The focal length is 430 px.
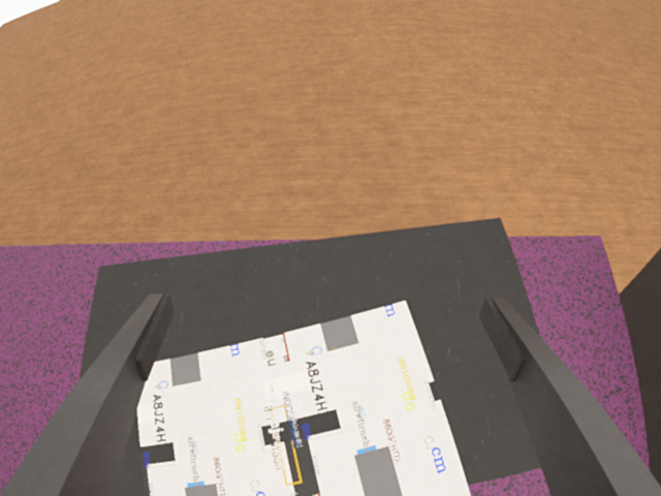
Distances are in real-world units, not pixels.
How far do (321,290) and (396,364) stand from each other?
11.1 cm

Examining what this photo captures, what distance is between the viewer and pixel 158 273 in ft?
1.57

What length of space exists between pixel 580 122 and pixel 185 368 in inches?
84.63

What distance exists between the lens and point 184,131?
2.00 m

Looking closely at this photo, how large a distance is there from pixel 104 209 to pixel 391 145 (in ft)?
4.37

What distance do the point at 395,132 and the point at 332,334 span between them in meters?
1.59

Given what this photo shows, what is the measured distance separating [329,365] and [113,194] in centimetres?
177.4

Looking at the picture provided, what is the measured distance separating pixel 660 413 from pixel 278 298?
566mm

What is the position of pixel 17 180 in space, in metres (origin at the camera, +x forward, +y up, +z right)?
(1.981, 0.397, -1.801)

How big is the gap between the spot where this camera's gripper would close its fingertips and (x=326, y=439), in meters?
0.28

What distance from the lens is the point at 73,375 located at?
411 millimetres

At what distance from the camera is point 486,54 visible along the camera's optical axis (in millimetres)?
2193

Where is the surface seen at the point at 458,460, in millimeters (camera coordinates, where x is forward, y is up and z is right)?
(344, -191, 118)

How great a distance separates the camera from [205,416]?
0.38 meters

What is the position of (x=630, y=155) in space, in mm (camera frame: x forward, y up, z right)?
(1707, 444, 1475)

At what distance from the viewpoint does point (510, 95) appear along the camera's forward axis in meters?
1.97

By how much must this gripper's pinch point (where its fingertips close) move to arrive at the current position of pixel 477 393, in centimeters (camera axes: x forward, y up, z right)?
(23.8, -11.8, 14.2)

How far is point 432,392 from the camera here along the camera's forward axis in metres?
0.38

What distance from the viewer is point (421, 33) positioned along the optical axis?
7.707ft

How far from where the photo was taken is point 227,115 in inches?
80.32
